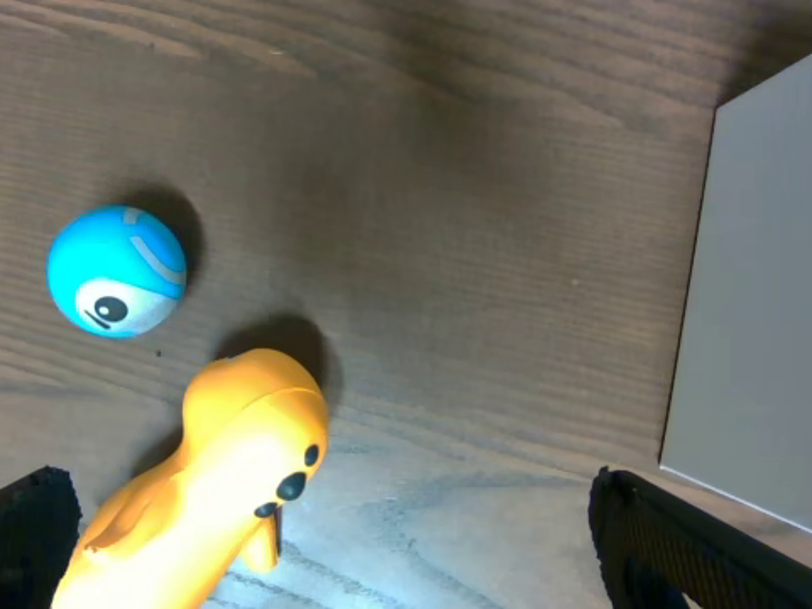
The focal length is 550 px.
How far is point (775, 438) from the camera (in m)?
0.20
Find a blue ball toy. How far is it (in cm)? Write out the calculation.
Position in the image: (117, 268)
Edges: (48, 272), (185, 272)
Size in pixels = 185 - 48 = 137 px
Real size ≈ 5.6 cm
Distance from the camera = focal length * real size / size in pixels = 550 * 5.6 / 137 = 22.5 cm
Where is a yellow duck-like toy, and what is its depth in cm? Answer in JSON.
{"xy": [185, 521], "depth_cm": 21.1}
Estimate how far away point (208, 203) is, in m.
0.28
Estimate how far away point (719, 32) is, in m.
0.28
